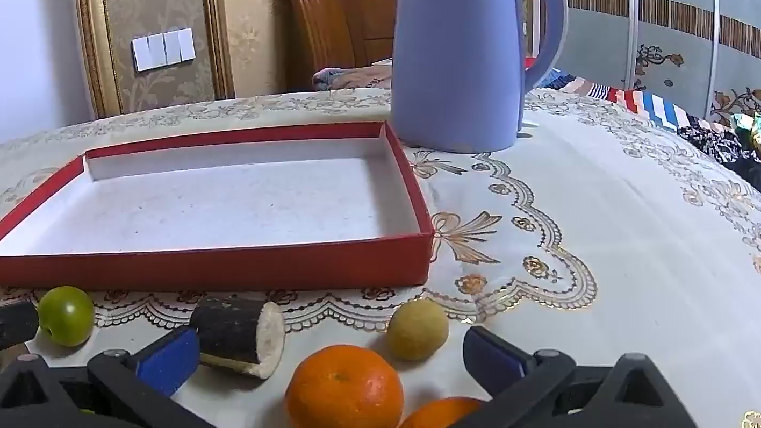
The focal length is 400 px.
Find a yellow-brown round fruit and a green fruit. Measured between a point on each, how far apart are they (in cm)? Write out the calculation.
Yellow-brown round fruit: at (418, 328), depth ≈ 16.7 cm
Green fruit: at (66, 308), depth ≈ 17.6 cm
Difference in the image plane ≈ 17.8 cm
Depth difference = 17.6 − 16.7 = 0.9 cm
Distance = √(difference in the image plane² + depth difference²) = √(17.8² + 0.9²) = 17.8 cm
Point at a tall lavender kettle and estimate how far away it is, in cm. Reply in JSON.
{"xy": [463, 80], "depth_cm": 36.6}
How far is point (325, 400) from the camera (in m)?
0.127
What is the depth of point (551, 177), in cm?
33.4
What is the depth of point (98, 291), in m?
0.226
